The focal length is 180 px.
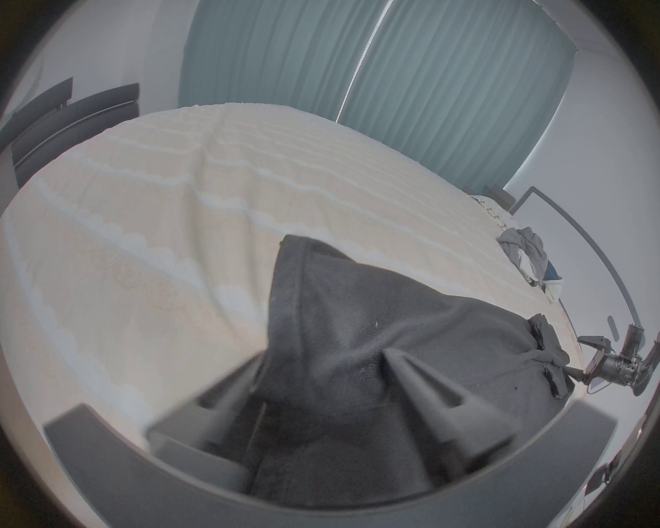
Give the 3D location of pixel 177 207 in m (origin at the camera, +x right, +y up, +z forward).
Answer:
(-0.118, 0.045, 0.110)

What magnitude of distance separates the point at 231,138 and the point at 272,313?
0.970 feet

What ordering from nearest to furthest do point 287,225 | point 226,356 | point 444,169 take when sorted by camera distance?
point 226,356, point 287,225, point 444,169

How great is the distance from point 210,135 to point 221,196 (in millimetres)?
193

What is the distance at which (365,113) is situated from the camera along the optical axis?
1.119m

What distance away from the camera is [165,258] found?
0.085m

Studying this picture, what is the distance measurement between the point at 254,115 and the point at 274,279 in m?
0.595

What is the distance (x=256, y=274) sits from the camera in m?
0.104

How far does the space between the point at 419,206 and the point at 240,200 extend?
32.3cm

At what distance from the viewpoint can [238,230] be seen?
0.120m

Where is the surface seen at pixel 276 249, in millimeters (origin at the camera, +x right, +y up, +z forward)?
(-37, 11, 123)

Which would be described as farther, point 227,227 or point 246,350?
point 227,227

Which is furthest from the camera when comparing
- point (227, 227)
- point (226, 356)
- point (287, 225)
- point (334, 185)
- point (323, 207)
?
point (334, 185)

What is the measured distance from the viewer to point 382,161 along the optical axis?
50.2 cm

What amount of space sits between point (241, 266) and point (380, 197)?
0.783ft

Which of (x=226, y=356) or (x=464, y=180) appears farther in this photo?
(x=464, y=180)

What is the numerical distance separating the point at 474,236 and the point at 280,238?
47.4 centimetres

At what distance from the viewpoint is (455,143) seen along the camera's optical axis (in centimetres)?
112.2

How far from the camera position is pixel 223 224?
118 millimetres

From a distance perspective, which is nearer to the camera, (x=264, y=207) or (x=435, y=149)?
(x=264, y=207)

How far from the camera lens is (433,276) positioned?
7.04 inches

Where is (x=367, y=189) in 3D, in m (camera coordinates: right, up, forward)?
(0.062, 0.119, 0.269)

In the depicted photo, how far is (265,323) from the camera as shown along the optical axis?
8.8 centimetres
